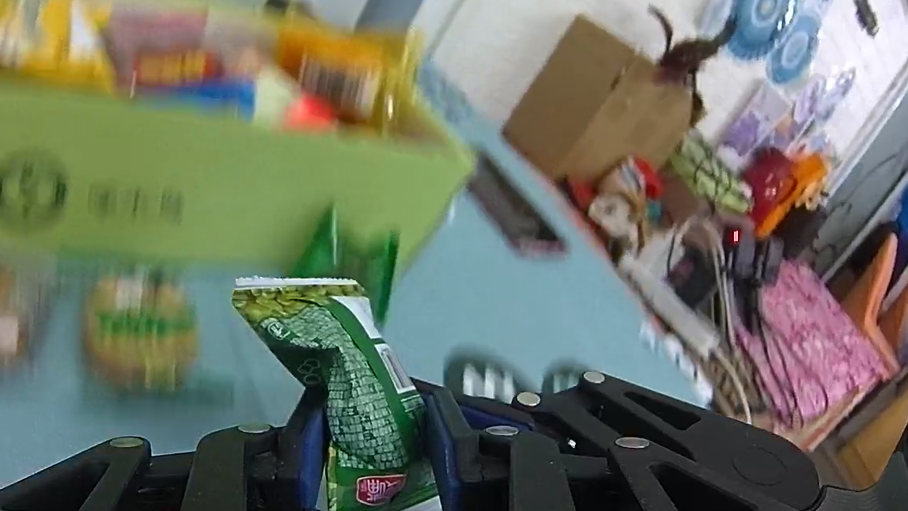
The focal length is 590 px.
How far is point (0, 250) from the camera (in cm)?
22.9
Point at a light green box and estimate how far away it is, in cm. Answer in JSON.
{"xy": [22, 168], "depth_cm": 20.9}
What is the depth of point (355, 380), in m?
0.14
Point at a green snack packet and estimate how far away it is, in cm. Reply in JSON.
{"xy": [334, 254], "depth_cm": 30.0}
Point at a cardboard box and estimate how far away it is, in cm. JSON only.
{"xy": [593, 107], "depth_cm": 86.1}
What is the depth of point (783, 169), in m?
1.37
